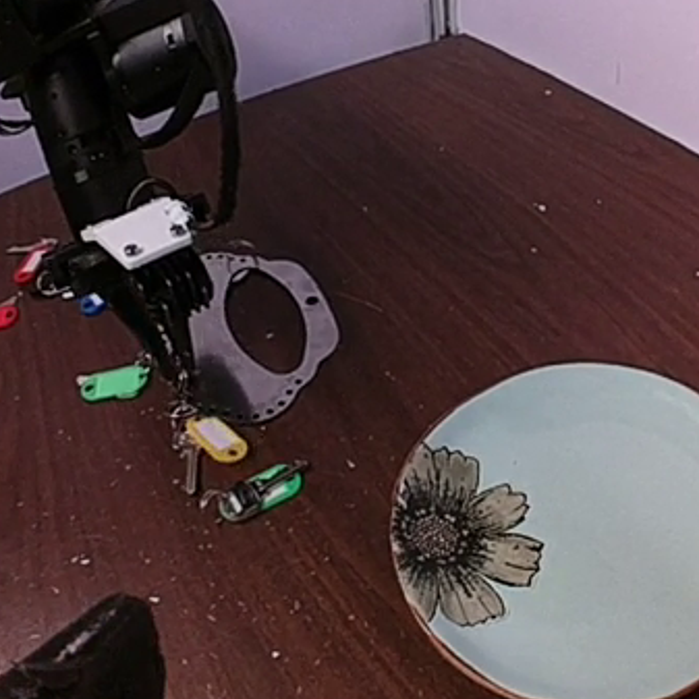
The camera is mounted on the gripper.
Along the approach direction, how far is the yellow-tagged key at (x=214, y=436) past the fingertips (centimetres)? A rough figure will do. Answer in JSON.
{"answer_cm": 25}

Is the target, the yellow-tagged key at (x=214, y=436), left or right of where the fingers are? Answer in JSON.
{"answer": "left"}

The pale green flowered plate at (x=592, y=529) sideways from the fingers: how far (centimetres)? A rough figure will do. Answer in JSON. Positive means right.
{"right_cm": 7}

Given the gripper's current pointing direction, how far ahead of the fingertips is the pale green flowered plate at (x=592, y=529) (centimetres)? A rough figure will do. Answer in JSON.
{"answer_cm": 19}

